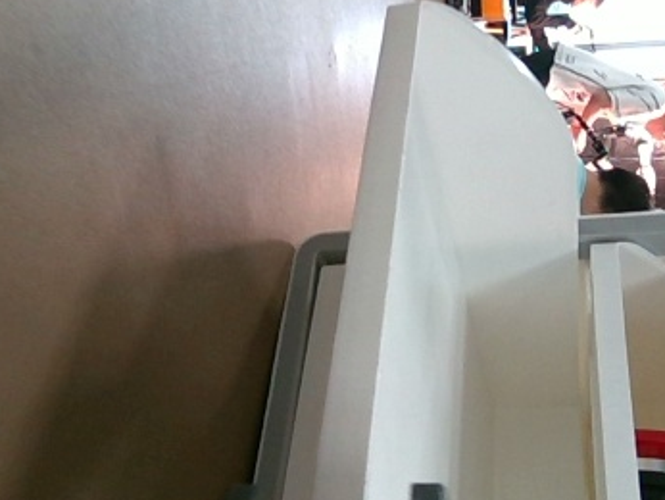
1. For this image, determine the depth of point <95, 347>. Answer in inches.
8.7 inches, roughly.
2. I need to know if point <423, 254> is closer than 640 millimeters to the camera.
Yes
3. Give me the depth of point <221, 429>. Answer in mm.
Its depth is about 300 millimeters.
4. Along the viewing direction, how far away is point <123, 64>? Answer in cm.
Maybe 23.7 centimeters.
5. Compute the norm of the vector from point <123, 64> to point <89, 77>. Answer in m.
Around 0.019 meters.
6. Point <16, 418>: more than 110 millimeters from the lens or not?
Yes
